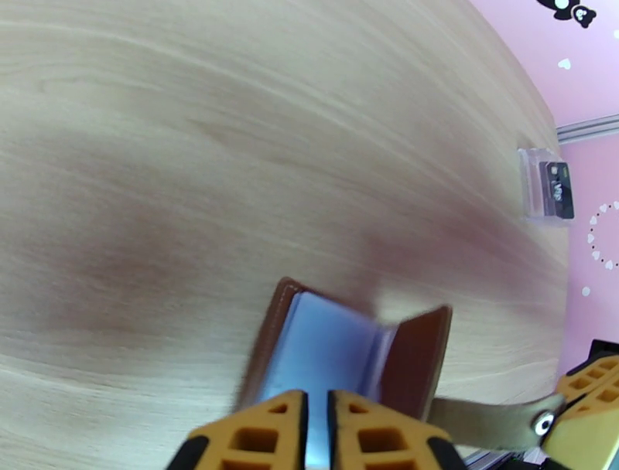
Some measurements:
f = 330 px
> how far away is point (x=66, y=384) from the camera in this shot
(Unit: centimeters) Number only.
11
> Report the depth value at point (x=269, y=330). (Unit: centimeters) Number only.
17
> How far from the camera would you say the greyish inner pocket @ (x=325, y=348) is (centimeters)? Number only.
18
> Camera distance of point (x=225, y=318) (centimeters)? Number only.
16
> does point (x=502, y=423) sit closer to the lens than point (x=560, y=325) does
yes
